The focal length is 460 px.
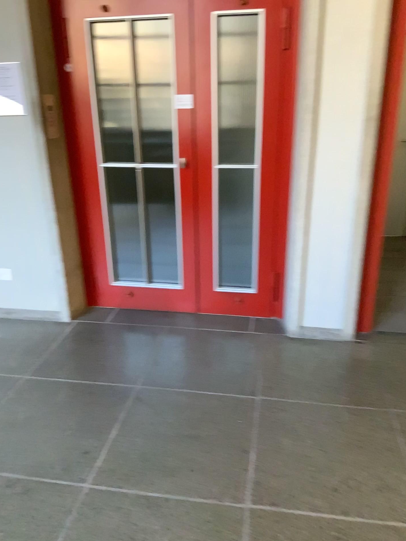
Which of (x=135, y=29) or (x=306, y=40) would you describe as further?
(x=135, y=29)

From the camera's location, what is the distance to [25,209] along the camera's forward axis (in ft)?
9.98

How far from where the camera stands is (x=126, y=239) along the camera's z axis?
3255mm

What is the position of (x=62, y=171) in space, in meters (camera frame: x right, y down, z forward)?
(-0.96, -0.68, 3.12)

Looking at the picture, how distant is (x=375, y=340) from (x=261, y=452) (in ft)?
4.27

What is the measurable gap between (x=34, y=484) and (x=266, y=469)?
0.98 meters

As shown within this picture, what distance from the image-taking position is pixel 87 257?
11.0 feet

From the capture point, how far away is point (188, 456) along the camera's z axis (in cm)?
205

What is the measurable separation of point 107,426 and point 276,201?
5.53 ft

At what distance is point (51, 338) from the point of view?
305 cm

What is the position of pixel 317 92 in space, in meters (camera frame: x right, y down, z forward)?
(0.63, -0.99, 2.51)

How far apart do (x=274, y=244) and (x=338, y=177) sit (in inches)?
24.5

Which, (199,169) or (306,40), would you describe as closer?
(306,40)

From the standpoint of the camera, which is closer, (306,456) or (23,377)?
(306,456)

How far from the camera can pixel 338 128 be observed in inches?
101

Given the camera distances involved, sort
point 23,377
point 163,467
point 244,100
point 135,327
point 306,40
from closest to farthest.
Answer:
point 163,467, point 306,40, point 23,377, point 244,100, point 135,327

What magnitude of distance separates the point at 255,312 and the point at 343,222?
2.98 feet

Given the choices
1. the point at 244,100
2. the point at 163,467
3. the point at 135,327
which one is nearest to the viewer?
the point at 163,467

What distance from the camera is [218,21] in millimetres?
2661

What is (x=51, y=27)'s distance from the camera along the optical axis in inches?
110

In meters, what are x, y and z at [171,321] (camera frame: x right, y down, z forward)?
(-0.22, 0.36, 3.24)

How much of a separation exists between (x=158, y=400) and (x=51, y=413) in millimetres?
544

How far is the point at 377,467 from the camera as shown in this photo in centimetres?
198
